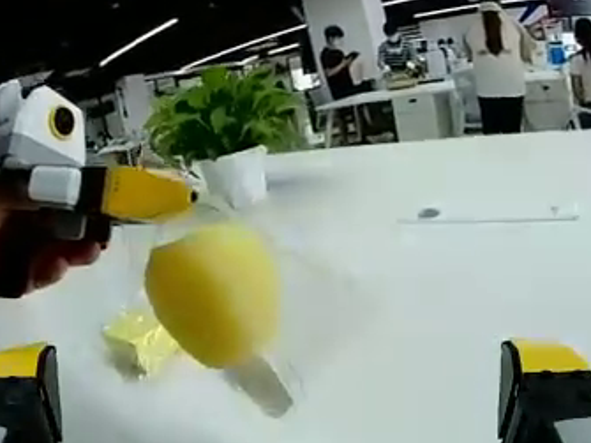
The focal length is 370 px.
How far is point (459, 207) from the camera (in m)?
0.562
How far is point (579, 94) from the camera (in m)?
1.914
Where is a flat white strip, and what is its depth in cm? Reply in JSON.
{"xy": [489, 212], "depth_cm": 51.3}
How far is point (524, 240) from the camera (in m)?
0.405
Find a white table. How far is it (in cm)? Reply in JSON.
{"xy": [561, 299], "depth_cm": 28.1}
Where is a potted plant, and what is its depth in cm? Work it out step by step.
Location: (224, 131)
Opposite edges: (197, 166), (267, 75)
Span in the image = sqrt((267 - 197)**2 + (166 - 75)**2) = 115 px
Physical span ~ 25.5 cm
Distance from the camera = focal length * physical span / span in the image = 370 * 25.5 / 115 = 82.0 cm
